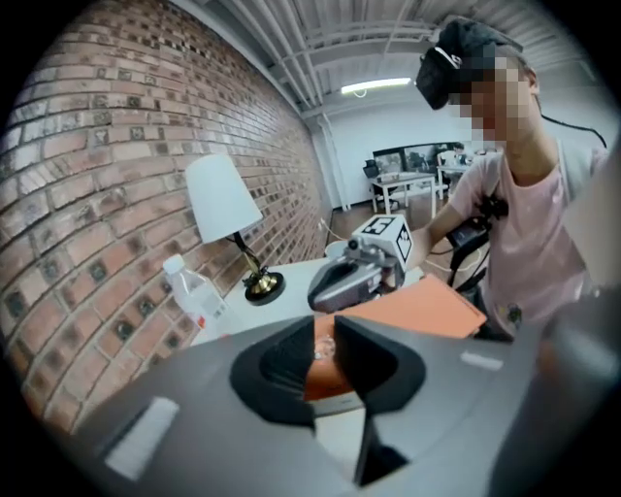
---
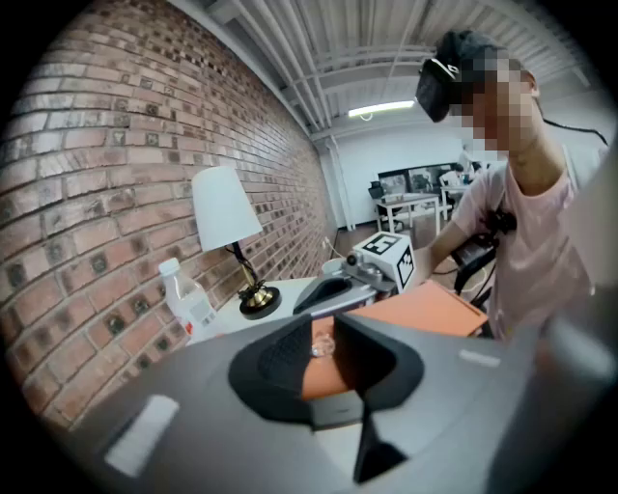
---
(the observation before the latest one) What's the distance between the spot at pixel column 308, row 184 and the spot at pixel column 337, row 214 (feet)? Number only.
4.5

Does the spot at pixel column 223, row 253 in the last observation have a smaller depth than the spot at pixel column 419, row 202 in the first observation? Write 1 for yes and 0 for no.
1

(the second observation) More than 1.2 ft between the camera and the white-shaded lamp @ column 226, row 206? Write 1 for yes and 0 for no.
0

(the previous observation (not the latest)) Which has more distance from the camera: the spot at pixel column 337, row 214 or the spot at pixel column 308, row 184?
spot at pixel column 337, row 214

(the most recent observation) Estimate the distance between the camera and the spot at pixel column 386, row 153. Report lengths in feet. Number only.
8.3

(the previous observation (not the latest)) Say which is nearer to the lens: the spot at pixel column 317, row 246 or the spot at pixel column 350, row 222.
spot at pixel column 317, row 246

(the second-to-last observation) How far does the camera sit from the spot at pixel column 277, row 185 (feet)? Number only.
3.0

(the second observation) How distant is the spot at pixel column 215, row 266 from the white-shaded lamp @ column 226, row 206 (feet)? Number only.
0.9

